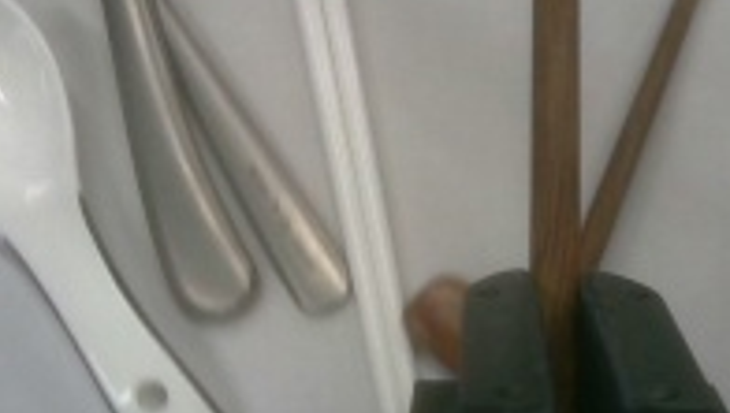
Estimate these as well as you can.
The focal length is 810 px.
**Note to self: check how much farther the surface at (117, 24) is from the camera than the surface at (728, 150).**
~0.033 m

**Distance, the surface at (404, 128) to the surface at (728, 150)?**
~0.074 m

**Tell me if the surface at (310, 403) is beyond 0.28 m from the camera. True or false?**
false

